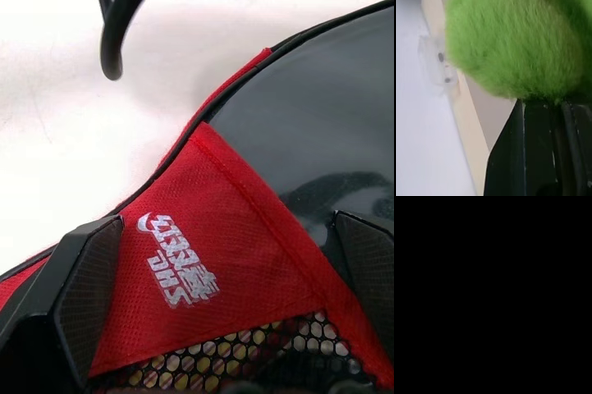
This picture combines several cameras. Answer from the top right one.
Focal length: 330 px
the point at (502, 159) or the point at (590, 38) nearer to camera The point at (502, 159).
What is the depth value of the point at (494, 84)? 3.5 inches.
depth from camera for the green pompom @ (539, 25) 3.3 inches.
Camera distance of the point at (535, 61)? 3.3 inches.
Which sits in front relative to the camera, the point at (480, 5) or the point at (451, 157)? The point at (480, 5).
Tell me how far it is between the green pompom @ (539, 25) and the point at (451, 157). 23.1 inches.
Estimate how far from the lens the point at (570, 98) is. 3.2 inches.
